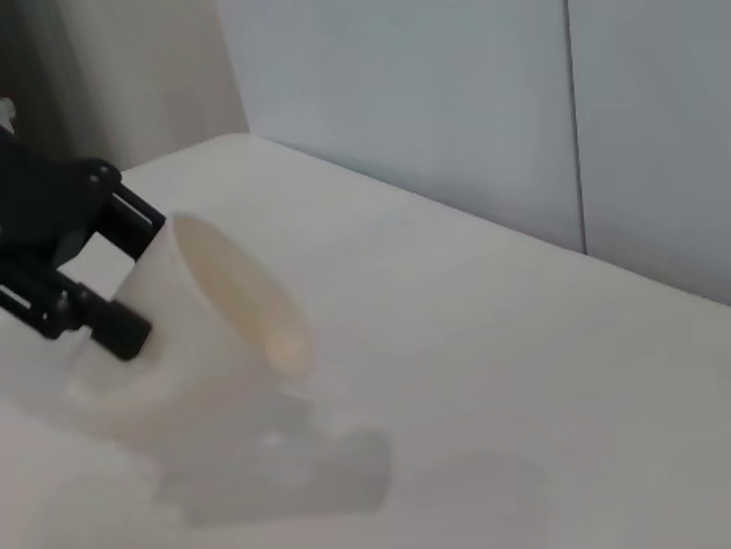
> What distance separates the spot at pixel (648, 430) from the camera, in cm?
44 centimeters, roughly.
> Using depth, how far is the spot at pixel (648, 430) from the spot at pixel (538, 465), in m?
That's roughly 0.06 meters.
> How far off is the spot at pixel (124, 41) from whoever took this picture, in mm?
The depth is 1510 millimeters.
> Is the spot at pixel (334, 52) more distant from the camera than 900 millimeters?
No
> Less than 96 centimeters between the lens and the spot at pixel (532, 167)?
Yes
